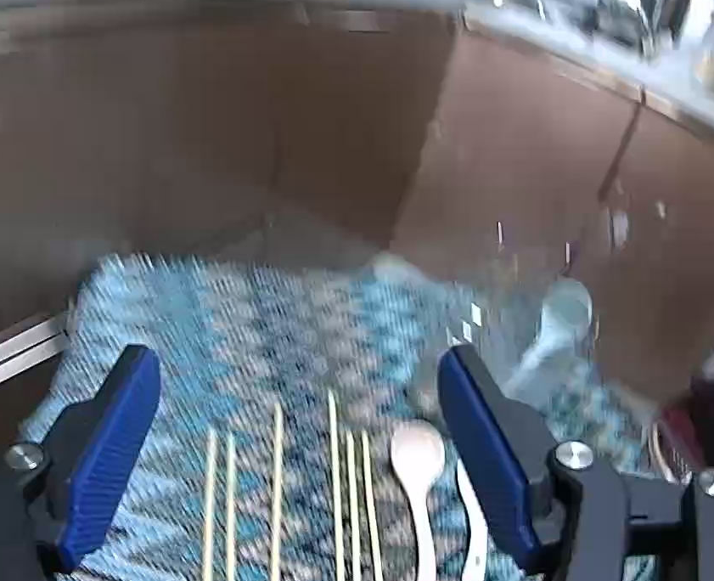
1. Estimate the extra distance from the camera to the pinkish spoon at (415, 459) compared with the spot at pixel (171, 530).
0.092 meters
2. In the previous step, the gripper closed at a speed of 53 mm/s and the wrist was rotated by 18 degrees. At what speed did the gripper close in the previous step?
53 mm/s
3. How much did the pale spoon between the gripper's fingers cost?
The price of the spoon cannot be determined from the photo.
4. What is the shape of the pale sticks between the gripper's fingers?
The pale sticks are long, thin and straight.
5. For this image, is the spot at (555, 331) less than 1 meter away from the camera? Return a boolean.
true
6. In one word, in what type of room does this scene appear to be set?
Kitchen
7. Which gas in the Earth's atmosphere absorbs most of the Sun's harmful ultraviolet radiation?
Ozone
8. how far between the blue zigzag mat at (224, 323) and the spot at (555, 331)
0.316 meters
